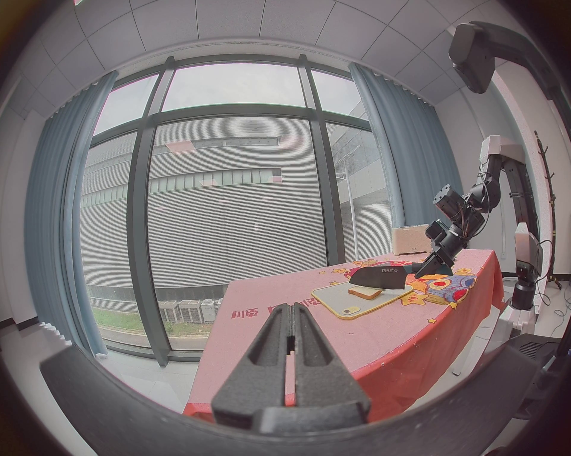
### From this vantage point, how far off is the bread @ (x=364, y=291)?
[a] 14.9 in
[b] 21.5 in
a

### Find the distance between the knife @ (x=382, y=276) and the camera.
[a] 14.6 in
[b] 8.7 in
a

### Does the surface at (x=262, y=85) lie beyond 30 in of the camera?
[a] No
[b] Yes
b

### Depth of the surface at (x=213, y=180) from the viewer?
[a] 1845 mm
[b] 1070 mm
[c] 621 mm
b

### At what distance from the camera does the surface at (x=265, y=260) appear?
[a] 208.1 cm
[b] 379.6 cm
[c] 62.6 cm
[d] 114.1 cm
d

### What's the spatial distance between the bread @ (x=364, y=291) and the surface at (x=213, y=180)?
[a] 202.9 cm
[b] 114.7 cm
b

